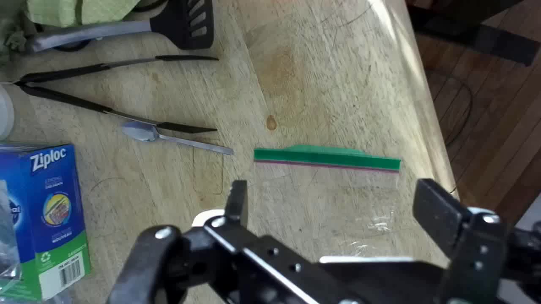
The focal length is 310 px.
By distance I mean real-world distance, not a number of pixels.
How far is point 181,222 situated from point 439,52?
114.3 cm

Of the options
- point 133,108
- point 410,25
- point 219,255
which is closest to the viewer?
point 219,255

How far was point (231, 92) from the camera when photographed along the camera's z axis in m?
0.377

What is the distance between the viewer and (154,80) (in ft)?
1.307

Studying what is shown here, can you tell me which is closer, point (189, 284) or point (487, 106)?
point (189, 284)

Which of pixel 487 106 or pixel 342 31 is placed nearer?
pixel 342 31

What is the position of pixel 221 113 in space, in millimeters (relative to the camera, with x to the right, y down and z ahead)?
(-63, -50, 384)

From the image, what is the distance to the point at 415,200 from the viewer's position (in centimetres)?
15.9

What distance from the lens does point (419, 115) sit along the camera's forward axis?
334 millimetres

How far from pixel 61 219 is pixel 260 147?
29.0 cm

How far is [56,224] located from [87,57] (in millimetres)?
227

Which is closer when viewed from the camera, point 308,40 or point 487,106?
point 308,40

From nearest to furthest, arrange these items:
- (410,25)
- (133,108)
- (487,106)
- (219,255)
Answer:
(219,255) → (410,25) → (133,108) → (487,106)

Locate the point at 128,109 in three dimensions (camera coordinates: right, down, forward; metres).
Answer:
(-0.192, -0.059, 0.414)

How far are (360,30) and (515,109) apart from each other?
3.682 ft

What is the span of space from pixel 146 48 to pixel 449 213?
0.385 meters

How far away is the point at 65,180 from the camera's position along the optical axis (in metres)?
0.425

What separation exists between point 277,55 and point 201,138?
0.140 metres

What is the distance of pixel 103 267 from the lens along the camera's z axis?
1.532 ft

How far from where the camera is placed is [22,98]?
17.62 inches

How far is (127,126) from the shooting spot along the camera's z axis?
405mm

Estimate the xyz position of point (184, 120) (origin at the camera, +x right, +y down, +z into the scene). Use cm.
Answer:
(-11.3, -4.3, 39.7)

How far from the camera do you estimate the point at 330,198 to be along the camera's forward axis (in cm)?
37.1
